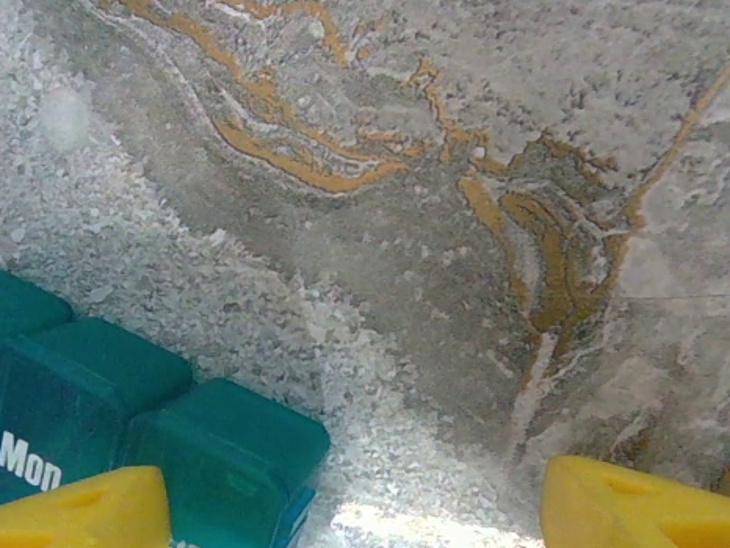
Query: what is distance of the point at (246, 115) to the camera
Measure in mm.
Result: 104 millimetres
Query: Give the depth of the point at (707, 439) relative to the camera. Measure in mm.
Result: 92 millimetres
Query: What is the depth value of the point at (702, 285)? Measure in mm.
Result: 88 millimetres
